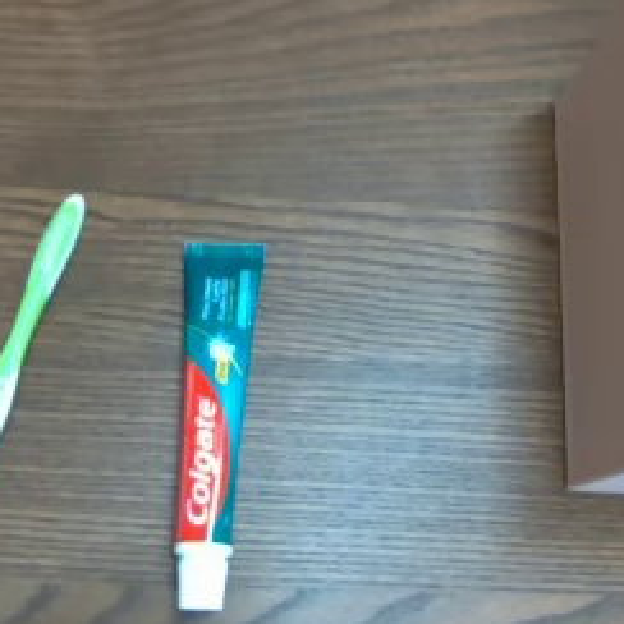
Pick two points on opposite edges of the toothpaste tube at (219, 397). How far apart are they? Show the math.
Real size ≈ 14.4 cm
Endpoints: (212, 610), (225, 245)
Size in the image = sqrt((225 - 212)^2 + (610 - 245)^2) = 365 px
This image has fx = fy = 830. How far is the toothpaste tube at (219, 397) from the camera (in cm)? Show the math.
Depth = focal length * real size / size in the image = 830 * 14.4 / 365 = 32.7 cm
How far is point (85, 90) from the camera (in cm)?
37.7
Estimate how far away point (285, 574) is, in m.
0.314
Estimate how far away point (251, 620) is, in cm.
30.7
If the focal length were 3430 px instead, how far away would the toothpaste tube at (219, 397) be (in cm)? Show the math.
Depth = focal length * real size / size in the image = 3430 * 14.4 / 365 = 135.3 cm
